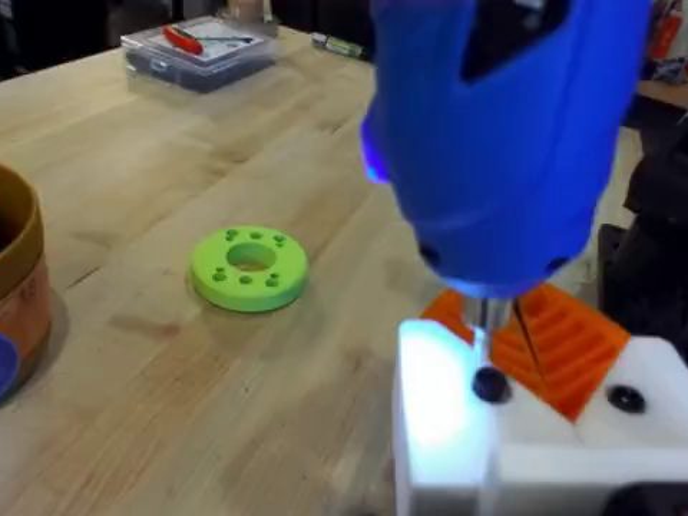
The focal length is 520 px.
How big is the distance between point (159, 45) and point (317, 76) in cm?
23.0

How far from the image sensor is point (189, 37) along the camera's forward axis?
0.711m

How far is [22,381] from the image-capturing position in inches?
12.49

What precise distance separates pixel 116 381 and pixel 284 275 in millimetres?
133

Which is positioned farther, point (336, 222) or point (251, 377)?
point (336, 222)

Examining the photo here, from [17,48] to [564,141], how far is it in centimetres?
299.0

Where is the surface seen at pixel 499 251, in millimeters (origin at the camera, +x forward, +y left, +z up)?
(93, -28, 1)

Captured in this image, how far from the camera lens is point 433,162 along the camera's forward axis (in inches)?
3.40

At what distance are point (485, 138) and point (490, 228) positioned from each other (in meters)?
0.017

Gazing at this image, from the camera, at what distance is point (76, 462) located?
0.283 m

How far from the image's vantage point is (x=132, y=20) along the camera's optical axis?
236.3 cm

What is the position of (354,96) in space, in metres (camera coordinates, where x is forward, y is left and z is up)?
(0.776, -0.017, 0.239)

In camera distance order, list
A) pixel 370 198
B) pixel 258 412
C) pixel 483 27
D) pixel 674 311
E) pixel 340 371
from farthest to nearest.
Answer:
pixel 370 198 > pixel 674 311 > pixel 340 371 > pixel 258 412 > pixel 483 27

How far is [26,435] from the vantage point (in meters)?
0.292

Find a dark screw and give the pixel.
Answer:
(489, 386)

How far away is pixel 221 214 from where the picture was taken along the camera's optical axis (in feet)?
1.593

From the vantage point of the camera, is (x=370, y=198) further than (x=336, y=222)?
Yes

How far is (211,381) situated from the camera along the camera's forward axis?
1.102 feet
